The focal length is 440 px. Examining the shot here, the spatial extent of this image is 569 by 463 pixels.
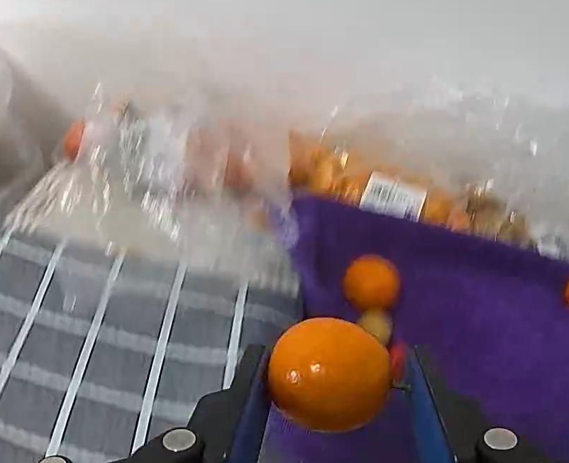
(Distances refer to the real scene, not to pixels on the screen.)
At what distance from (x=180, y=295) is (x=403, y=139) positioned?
27.7 cm

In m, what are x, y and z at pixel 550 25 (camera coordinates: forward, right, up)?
(0.392, 0.296, 0.243)

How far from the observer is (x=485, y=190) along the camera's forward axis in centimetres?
43.4

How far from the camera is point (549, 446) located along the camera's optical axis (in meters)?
0.19

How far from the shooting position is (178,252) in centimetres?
29.2

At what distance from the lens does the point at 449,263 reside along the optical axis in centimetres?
35.6

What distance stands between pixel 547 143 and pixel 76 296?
49.0 cm

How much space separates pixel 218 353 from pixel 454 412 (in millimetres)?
180

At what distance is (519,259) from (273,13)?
0.35 meters

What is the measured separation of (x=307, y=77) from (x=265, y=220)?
0.719 feet

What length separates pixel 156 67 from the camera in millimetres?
457

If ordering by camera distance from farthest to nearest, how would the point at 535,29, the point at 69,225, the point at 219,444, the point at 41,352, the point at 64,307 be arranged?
the point at 535,29 > the point at 69,225 > the point at 64,307 > the point at 41,352 > the point at 219,444

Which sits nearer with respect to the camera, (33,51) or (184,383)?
(184,383)

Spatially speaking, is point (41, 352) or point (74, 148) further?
point (74, 148)

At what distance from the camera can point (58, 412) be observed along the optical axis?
0.621 ft

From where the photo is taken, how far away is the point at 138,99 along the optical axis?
1.098 ft

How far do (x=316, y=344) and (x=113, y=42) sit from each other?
0.47 m

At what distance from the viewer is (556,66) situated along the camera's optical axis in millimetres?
416

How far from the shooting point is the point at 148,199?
0.996 ft

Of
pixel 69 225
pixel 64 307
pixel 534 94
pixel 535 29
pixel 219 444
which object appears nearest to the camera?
pixel 219 444

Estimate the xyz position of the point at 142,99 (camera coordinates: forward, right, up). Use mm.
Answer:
(336, -119, 108)

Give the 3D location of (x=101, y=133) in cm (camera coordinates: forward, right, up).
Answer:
(30.5, -13.9, 7.3)

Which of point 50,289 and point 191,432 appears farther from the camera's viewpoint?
point 50,289
